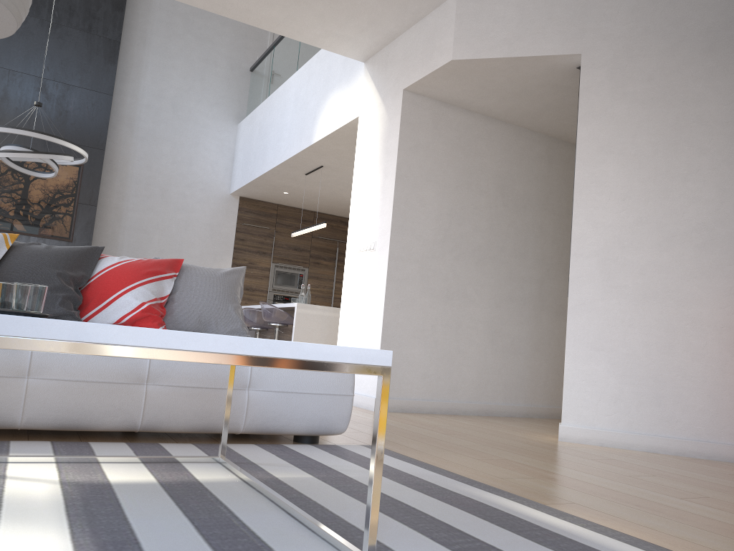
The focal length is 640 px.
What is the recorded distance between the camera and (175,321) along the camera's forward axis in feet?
10.5

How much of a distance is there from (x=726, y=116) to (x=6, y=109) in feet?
25.0

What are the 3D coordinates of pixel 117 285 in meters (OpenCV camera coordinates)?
(-1.19, 0.05, 3.05)

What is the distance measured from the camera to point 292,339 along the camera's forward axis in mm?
6327

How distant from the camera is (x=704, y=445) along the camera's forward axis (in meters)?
3.66

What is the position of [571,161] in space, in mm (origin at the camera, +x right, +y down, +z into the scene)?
(1881, -1051, 5842)

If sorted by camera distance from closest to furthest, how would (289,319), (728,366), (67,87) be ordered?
1. (728,366)
2. (289,319)
3. (67,87)

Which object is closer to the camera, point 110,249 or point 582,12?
point 582,12

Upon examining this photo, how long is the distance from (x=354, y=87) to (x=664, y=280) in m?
3.28

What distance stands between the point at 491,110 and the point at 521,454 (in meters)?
3.10

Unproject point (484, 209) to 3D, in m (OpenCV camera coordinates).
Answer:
(0.98, -0.56, 5.32)

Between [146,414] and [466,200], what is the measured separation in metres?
3.44

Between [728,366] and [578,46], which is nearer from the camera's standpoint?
[728,366]

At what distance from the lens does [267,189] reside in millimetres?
8691

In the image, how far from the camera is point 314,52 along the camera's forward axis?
7200 mm

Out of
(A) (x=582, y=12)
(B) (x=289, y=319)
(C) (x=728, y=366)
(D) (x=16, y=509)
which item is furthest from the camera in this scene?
(B) (x=289, y=319)

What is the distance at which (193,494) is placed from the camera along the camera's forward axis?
1.72 metres

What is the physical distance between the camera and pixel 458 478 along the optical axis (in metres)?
2.31

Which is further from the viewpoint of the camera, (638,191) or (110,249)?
(110,249)

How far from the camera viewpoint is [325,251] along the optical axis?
32.5 ft

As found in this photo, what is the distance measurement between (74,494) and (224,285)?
1.85 meters

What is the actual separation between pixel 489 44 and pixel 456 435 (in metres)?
2.62

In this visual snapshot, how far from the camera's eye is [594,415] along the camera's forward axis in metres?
3.86
